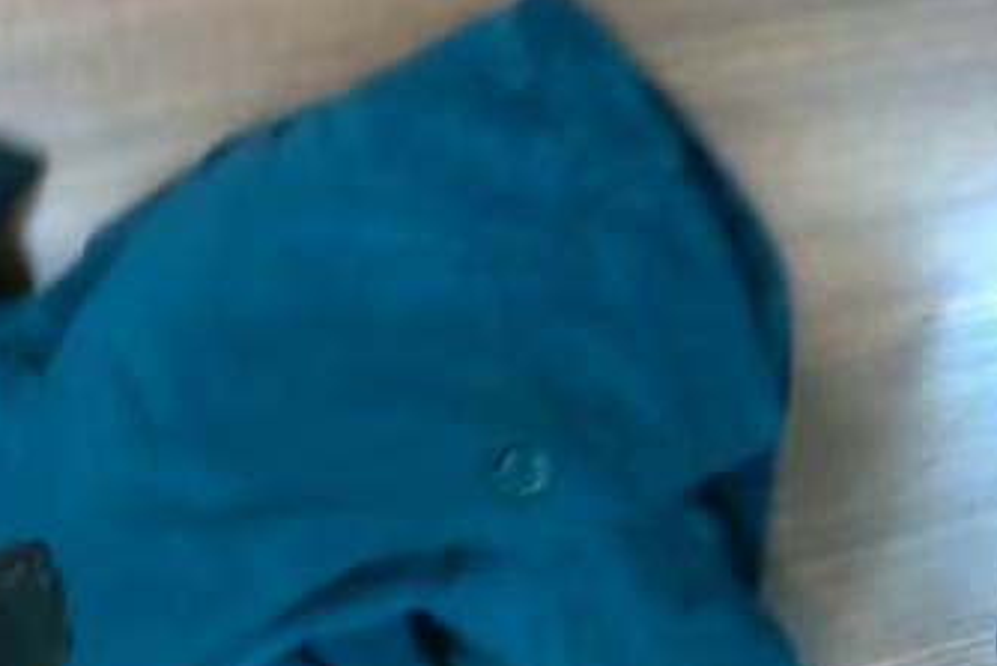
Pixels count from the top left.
[request] how far to the navy garment at column 371, row 422 from the fingertips
(Unit: metres) Leave out the unit.
[reply] 0.175
